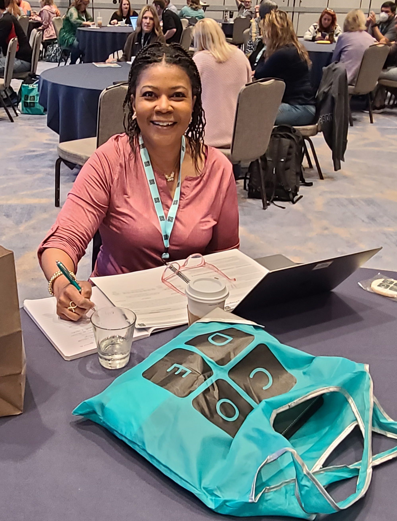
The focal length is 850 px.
Tell me the distance between the person using laptop at (146, 185) and the black backpack at (279, 168). [feet] A rough figure will do.
Answer:
7 feet
Estimate how far from the lens the open laptop at (301, 280) is. [feet] A rough figure will do.
Answer:
6 feet
When you look at this picture and think about how far things are from the camera, which would you say is nearer, the chair back cushion at (255, 119) or the white paper at (171, 301)?
Answer:
the white paper
What distance separates the chair back cushion at (255, 119) from the lanyard with logo pattern at (157, 199), in feet? A rough figure will do.
Answer:
6 feet
Guess how far the lanyard with logo pattern at (157, 199) is from the lens. [feet] A rough figure will do.
Answer:
7 feet
Depth reading at the black backpack, in feet? A rough figure will do.
Answer:
14 feet
